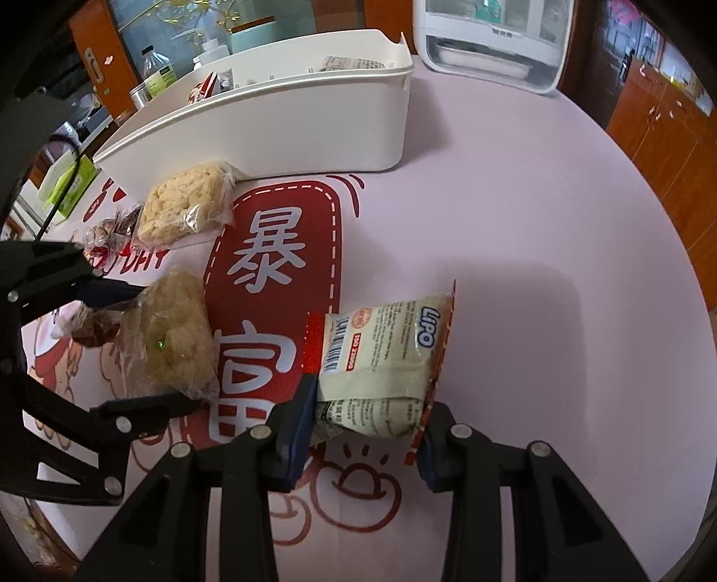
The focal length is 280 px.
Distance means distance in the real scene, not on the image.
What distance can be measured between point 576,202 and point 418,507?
0.262m

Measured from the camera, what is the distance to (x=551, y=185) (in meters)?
0.183

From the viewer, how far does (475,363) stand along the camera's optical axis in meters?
0.129

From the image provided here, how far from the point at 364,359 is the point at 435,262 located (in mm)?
83

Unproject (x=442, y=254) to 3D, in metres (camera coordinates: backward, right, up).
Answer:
(-0.158, 0.050, 0.032)

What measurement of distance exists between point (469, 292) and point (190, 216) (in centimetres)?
19.4

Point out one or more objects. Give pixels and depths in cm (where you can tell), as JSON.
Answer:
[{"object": "white bin", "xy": [313, 112], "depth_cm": 13.9}, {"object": "white appliance", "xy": [493, 40]}, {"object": "green box", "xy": [78, 183]}, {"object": "white Lipo snack packet", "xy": [381, 353], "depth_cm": 10.0}]

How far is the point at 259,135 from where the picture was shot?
156 millimetres

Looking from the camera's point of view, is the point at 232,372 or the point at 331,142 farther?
the point at 331,142

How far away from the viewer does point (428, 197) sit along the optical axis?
179 millimetres

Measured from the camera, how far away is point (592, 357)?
0.122 m

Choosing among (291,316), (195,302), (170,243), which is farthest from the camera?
(170,243)

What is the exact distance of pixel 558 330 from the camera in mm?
131

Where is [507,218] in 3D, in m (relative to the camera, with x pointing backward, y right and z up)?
(-0.167, 0.105, 0.064)

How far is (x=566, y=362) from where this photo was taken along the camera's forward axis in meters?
0.123

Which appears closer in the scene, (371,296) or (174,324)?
(174,324)

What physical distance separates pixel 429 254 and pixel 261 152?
0.473 feet

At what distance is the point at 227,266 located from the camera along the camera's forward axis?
6.58 inches
